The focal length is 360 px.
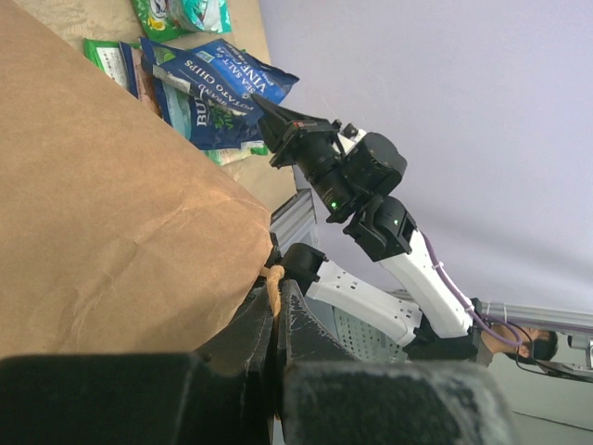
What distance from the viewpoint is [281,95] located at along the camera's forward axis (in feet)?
1.782

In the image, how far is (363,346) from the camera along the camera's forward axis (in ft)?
3.546

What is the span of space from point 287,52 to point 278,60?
29 millimetres

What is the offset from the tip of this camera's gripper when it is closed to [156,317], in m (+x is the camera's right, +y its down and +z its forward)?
(-0.052, 0.013, 0.002)

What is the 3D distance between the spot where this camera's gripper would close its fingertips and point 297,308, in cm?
3.9

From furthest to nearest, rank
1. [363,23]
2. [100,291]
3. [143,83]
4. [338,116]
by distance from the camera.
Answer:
[338,116] > [363,23] > [143,83] > [100,291]

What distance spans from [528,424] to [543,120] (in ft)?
9.225

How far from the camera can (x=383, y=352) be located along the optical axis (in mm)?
1061

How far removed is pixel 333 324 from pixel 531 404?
2389 mm

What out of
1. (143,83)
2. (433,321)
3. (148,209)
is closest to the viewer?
(148,209)

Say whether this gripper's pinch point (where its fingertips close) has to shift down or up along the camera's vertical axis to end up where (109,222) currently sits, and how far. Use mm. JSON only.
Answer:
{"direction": "up", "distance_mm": 26}

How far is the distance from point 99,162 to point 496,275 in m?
0.840

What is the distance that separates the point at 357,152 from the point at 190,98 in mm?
228

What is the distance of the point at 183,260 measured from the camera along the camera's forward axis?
0.167 m

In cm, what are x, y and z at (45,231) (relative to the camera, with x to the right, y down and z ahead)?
(-10.5, 0.2, 14.6)

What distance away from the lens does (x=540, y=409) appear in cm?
255.3

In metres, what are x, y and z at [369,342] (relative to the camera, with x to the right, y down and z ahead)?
(0.202, 0.346, 1.066)

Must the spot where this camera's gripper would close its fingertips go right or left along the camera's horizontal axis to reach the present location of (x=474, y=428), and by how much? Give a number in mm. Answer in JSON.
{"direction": "right", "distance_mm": 24}

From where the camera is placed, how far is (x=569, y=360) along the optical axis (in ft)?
2.528

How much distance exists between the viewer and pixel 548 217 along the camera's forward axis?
69.9 centimetres

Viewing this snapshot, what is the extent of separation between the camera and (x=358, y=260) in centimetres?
95.2

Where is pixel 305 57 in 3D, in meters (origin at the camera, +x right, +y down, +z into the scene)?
(0.009, -0.359, 0.765)

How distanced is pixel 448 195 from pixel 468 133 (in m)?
0.134

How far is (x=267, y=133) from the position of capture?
50.4 centimetres

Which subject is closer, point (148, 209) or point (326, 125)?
point (148, 209)

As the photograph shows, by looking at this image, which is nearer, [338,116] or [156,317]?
[156,317]

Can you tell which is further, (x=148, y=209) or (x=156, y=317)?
(x=148, y=209)
